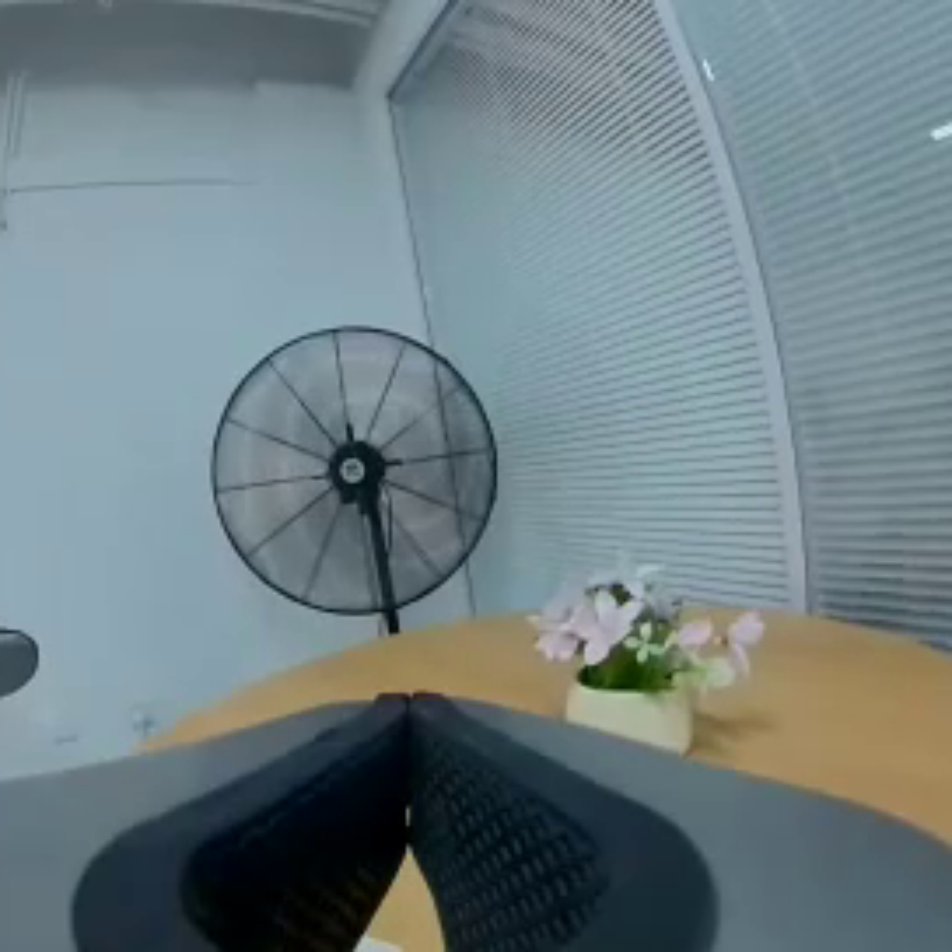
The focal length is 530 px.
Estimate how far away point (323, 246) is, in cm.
188.5
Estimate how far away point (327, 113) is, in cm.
196.3
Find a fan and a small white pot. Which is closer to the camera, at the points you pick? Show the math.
Fan: pixel (355, 474), depth ~ 145.3 cm
Small white pot: pixel (659, 722), depth ~ 42.5 cm
Compare the depths: 42.5 < 145.3
Answer: small white pot
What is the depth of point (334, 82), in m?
1.997
